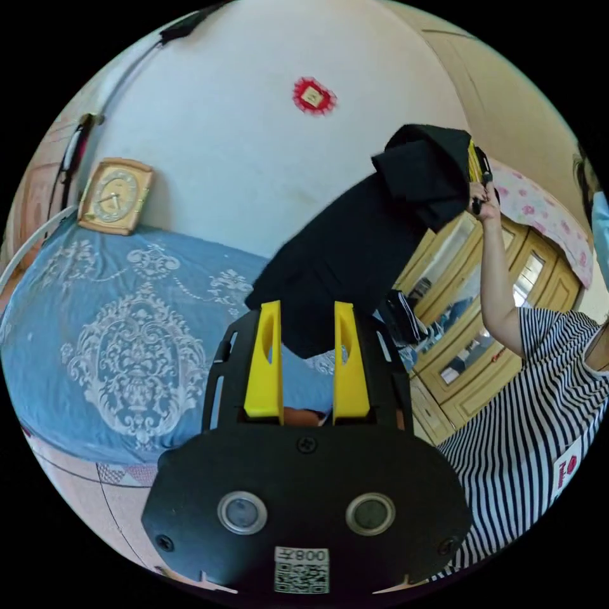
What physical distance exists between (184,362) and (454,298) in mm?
2940

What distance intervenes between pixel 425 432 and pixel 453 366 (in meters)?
1.121

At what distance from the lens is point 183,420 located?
1.397 feet

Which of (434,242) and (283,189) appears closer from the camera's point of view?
(283,189)

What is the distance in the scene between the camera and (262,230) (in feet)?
5.197

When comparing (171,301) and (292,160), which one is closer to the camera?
(171,301)

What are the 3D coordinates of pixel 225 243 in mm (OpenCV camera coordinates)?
(-774, -626, 1508)

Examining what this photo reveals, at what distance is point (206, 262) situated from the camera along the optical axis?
1.168m

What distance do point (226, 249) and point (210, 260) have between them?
307 mm

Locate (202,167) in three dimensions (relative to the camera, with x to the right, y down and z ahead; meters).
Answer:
(-0.815, -1.100, 0.969)

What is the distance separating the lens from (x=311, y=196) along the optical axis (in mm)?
1505

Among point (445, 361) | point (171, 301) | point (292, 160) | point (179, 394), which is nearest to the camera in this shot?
point (179, 394)

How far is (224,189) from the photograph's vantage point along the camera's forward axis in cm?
117.4

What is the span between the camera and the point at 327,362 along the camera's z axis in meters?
1.109

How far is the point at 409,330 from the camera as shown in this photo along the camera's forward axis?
165.7cm

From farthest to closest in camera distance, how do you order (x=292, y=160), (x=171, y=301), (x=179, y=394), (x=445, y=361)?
(x=445, y=361) > (x=292, y=160) > (x=171, y=301) > (x=179, y=394)

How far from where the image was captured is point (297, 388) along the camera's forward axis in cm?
82.3

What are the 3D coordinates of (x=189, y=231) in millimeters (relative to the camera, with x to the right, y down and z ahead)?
(-1040, -689, 1272)

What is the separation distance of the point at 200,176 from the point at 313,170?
958mm

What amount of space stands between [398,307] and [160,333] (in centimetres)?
198.3

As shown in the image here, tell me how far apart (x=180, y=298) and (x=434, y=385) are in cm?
301.3

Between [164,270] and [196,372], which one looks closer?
[196,372]

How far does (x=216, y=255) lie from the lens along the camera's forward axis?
1.309 meters
